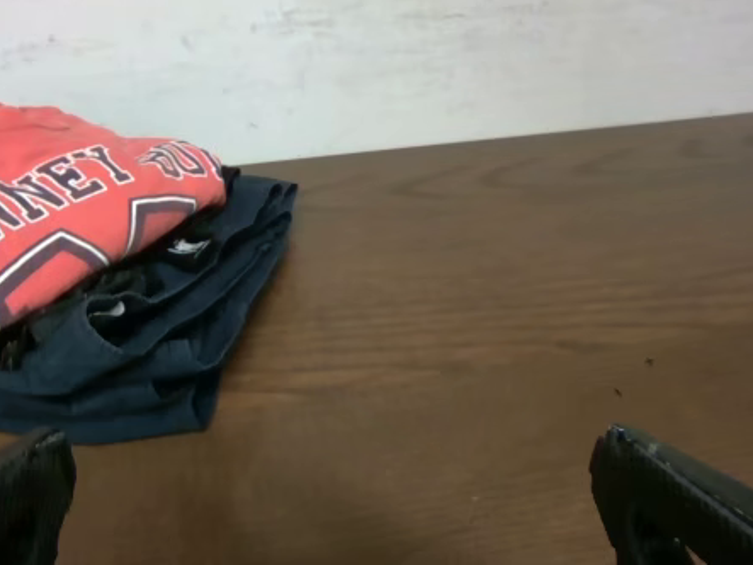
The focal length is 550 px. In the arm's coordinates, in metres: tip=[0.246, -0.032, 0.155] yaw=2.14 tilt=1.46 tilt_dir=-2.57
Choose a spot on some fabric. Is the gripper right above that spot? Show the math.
Fabric: pixel (31, 196)
Where the gripper would land: below the picture
Offset right in the picture ≈ -0.166 m
Offset up in the picture ≈ 0.207 m
Picture right, in the arm's axes = (cos(yaw), sin(yaw)) = (cos(2.14), sin(2.14)) = (-0.539, 0.842)
Picture up, in the arm's axes = (-sin(yaw), cos(yaw)) = (-0.842, -0.539)
Move = offset right × picture right + offset up × picture up = -0.166 × (-0.539, 0.842) + 0.207 × (-0.842, -0.539) = (-0.085, -0.251) m
Target = tip + move = (0.246, -0.032) + (-0.085, -0.251) = (0.161, -0.283) m
Distance to move = √((-0.085)² + (-0.251)²) = 0.265 m
Lined up (within 0.02 m)? 0.265 ≥ 0.02, so no
